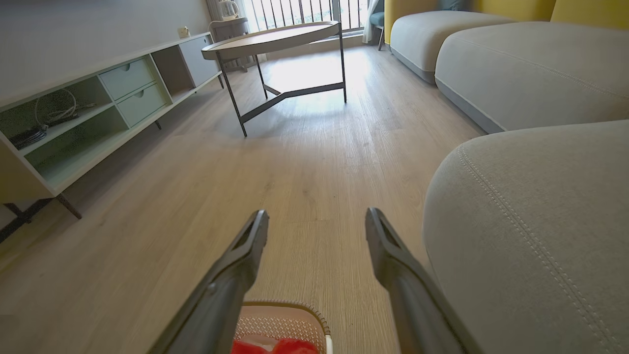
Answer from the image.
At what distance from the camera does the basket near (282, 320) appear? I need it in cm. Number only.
41.8
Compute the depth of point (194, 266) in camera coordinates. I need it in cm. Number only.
73.9
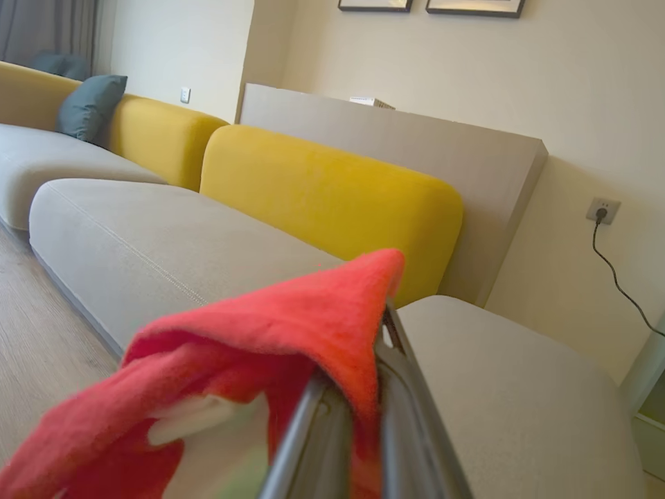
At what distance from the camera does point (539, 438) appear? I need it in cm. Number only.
41.0
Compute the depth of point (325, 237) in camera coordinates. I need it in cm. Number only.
112.3
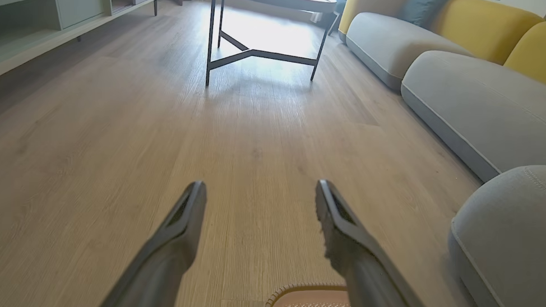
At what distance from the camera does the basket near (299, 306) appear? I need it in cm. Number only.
47.3
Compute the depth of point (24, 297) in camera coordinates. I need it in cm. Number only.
49.5
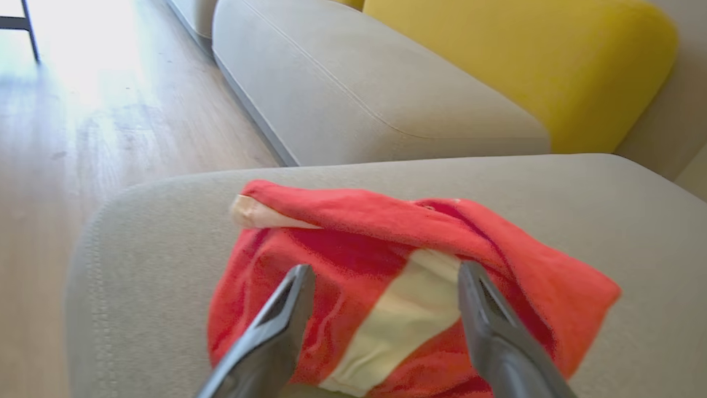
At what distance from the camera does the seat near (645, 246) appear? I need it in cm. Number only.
40.8
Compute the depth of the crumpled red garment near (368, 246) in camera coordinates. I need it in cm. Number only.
15.9
